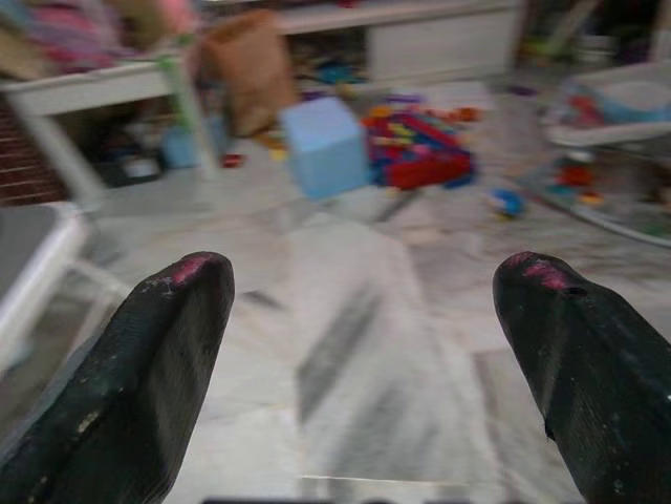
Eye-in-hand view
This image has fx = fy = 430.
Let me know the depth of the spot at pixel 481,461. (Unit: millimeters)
Approximately 786 millimeters.
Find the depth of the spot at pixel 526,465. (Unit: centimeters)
The spot at pixel 526,465 sits about 77.4 centimeters away.
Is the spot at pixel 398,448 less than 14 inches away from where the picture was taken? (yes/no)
No.
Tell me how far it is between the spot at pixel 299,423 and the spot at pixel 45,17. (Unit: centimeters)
I get 119.0 centimeters.
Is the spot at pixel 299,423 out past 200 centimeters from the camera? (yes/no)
No.
